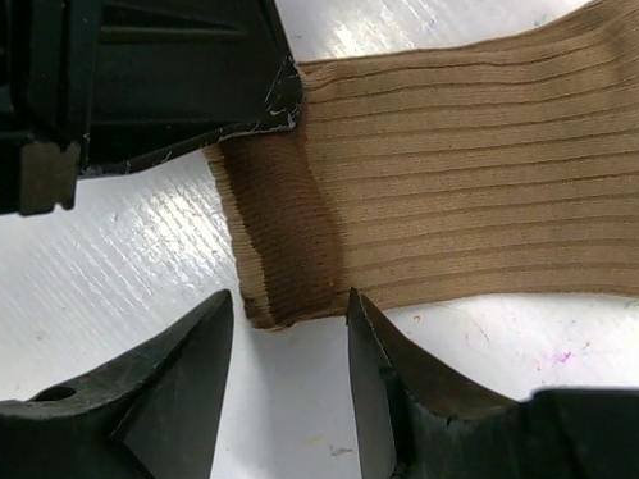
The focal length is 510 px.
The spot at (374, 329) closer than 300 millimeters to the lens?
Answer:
yes
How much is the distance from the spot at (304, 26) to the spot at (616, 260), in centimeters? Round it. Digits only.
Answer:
12
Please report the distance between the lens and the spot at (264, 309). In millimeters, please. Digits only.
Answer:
153
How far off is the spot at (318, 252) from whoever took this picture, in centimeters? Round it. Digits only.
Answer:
15
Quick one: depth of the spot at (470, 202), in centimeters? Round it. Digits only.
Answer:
15
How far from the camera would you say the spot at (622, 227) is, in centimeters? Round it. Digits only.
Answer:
15
